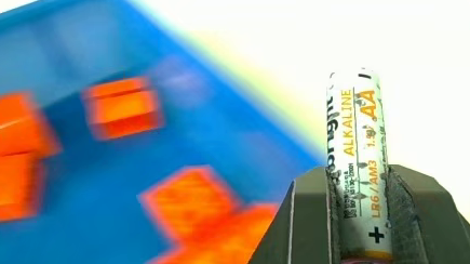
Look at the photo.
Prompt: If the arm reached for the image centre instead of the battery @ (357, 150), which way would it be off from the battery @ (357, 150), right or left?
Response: left

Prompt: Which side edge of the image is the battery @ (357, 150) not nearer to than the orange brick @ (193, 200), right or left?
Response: left

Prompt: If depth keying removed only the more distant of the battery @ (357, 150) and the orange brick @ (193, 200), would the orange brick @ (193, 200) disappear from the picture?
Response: yes

